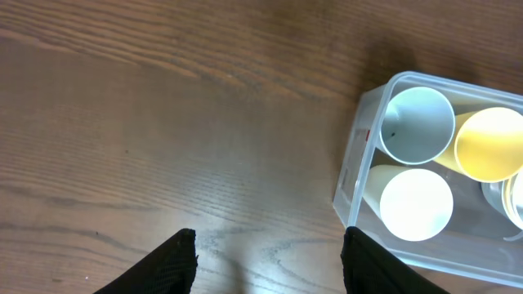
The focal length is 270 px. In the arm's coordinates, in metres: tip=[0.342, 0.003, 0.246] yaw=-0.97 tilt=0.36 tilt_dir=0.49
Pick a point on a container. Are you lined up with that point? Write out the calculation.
Container: at (469, 251)
Spot straight below the gripper: (254, 154)
Error right in the picture: about 0.305 m
Error up in the picture: about -0.137 m
Picture right, in the arm's axes = (cos(yaw), sin(yaw)) = (cos(-0.97), sin(-0.97)) = (0.565, -0.825)
Picture up, in the arm's axes = (-sin(yaw), cos(yaw)) = (0.825, 0.565)
Move = error right * picture right + error up * picture up = 0.305 * (0.565, -0.825) + (-0.137) * (0.825, 0.565) = (0.059, -0.329) m
New position = tip + move = (0.342, 0.003) + (0.059, -0.329) = (0.401, -0.326) m
Length of the move = sqrt(0.059^2 + (-0.329)^2) = 0.334 m
Lined up (within 0.02 m)? 0.334 >= 0.02, so no
